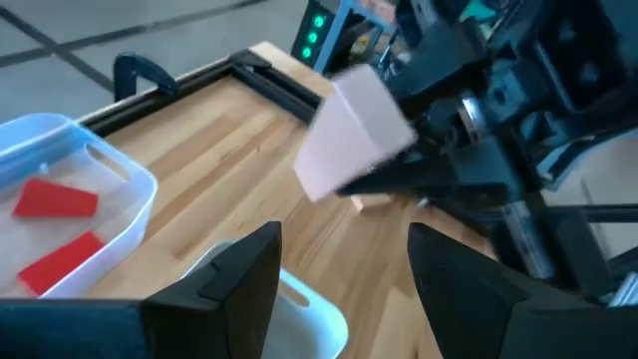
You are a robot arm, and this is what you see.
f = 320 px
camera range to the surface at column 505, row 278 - 6.9cm
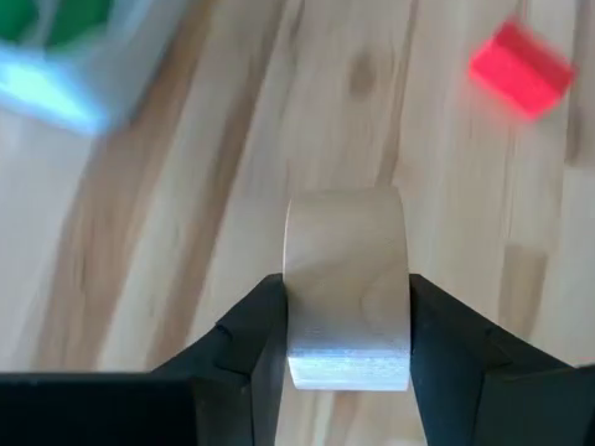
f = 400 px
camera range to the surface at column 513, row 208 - 27.2cm
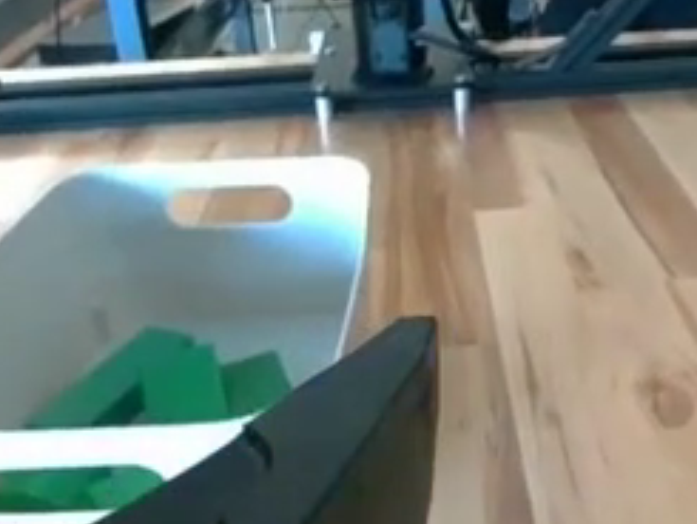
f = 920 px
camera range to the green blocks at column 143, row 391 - 40.8cm
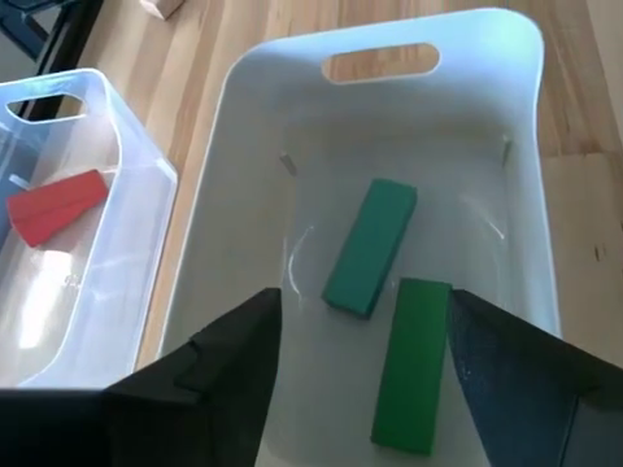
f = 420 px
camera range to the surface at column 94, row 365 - 21.8cm
